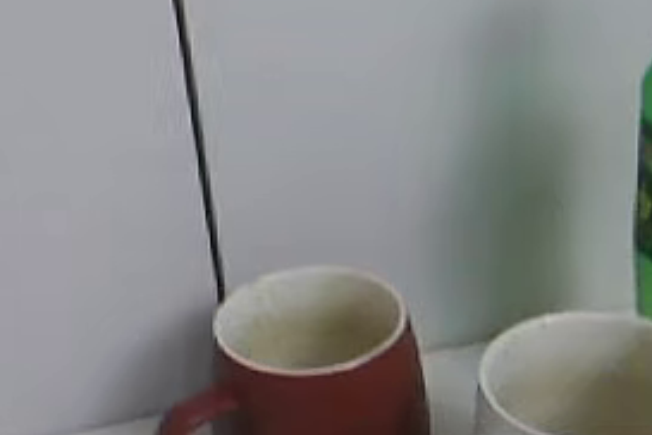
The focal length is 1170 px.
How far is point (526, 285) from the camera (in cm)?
58.2
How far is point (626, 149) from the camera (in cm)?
55.6
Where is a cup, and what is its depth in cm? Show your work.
Position in the image: (311, 407)
Opposite edges: (182, 401), (426, 401)
Apparent span = 426 - 182 = 244 px
Actual span ~ 9.7 cm
Distance = focal length * actual span / apparent span = 1170 * 9.7 / 244 = 46.5 cm
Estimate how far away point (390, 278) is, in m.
0.563
